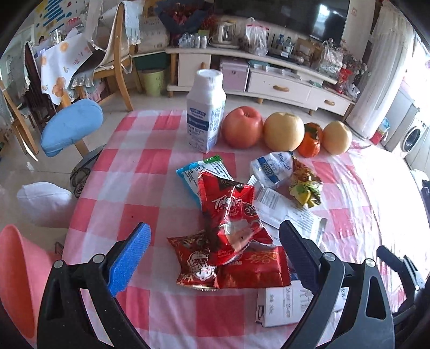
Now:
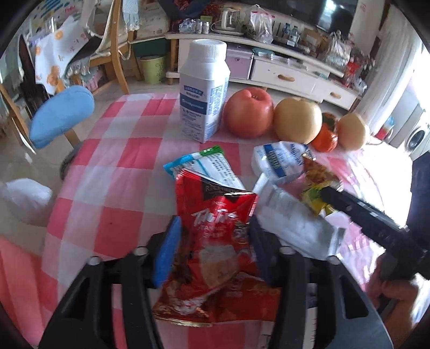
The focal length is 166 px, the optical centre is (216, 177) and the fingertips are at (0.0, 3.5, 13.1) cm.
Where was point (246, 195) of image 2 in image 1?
[247, 187]
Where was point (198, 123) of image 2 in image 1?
[202, 138]
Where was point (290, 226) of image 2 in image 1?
[274, 214]
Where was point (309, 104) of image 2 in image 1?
[292, 117]
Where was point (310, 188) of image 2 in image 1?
[297, 184]
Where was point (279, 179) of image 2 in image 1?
[274, 184]
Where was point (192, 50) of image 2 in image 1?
[196, 80]
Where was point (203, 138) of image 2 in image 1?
[205, 149]
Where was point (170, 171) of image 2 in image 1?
[181, 175]
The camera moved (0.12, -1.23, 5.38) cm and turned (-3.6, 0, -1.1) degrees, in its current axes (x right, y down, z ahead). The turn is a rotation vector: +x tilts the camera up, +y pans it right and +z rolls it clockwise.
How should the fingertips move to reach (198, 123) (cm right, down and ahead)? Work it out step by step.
In image 1: (202, 138)
Lens distortion: small
Without the rotation = (202, 138) rotated by (3.6, 0, 1.1) degrees = (203, 127)
Disparity in x = 203 - 198 = 5 px, too small to triangulate
Estimated depth ≈ 20.3 cm
Right of the camera ≈ -2.2 cm
Down from the camera ≈ -6.9 cm
Offset = (right, down, depth) - fingertips = (-2.2, -6.9, 20.3) - (0.0, 3.5, 13.1) = (-2.2, -10.4, 7.2) cm
Is that point where the fingertips would close? no
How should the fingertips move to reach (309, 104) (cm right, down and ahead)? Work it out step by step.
In image 1: (292, 117)
Lens distortion: too large to triangulate
Estimated depth ≈ 19.3 cm
Right of the camera ≈ 13.4 cm
Down from the camera ≈ -10.5 cm
Offset = (right, down, depth) - fingertips = (13.4, -10.5, 19.3) - (0.0, 3.5, 13.1) = (13.4, -14.0, 6.2) cm
Is that point where the fingertips would close? no
